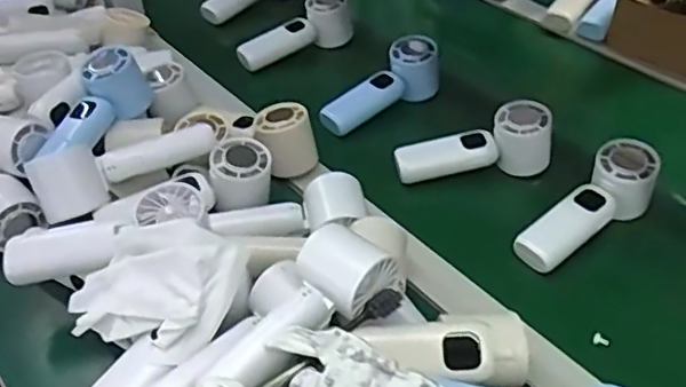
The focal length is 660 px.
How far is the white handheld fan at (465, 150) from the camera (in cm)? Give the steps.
Edge pixels: (394, 150), (550, 141)
True span ≈ 15.8 cm
Apparent span = sqrt((550 - 394)^2 + (150 - 141)^2) = 156 px
Depth = focal length * true span / apparent span = 660 * 15.8 / 156 = 66.8 cm
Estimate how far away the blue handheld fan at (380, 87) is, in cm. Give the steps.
Edge pixels: (319, 112), (438, 60)
True span ≈ 14.7 cm
Apparent span = sqrt((438 - 319)^2 + (112 - 60)^2) = 130 px
Depth = focal length * true span / apparent span = 660 * 14.7 / 130 = 74.6 cm
